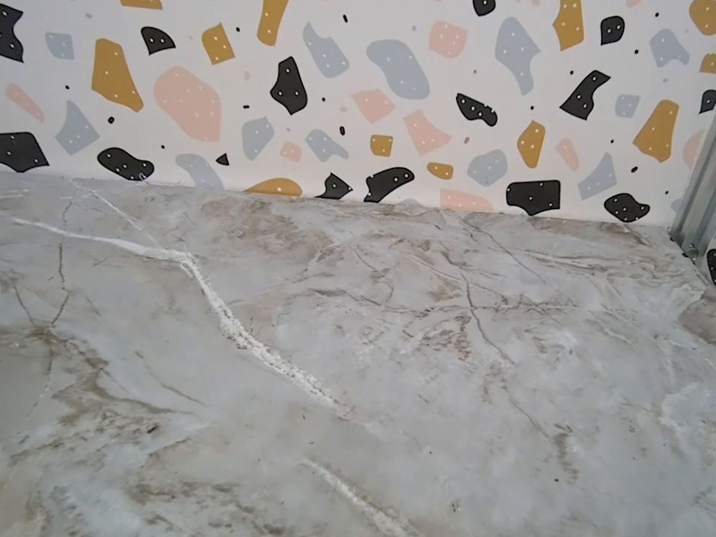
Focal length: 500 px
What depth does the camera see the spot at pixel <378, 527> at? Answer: about 0.206 m
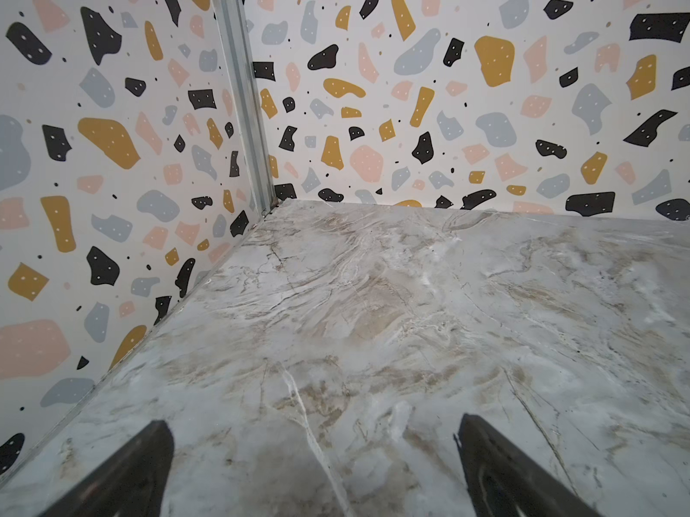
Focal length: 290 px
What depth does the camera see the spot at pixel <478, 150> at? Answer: about 0.463 m
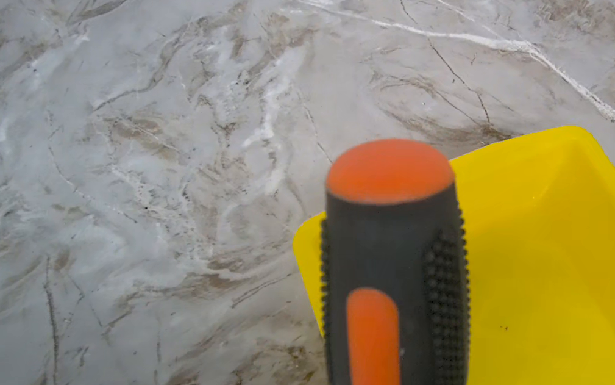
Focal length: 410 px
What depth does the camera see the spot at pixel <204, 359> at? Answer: about 0.268 m
